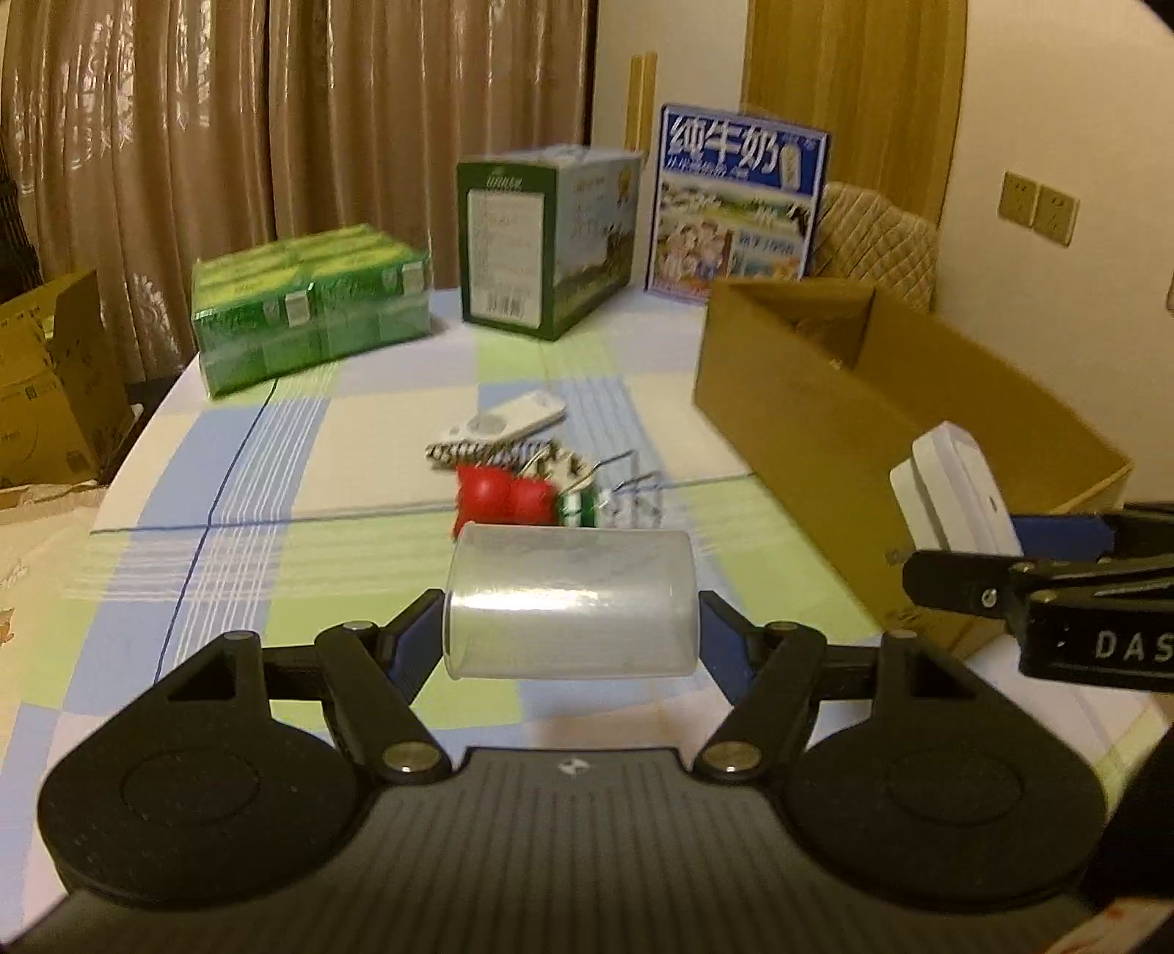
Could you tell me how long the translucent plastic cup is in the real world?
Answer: 66 mm
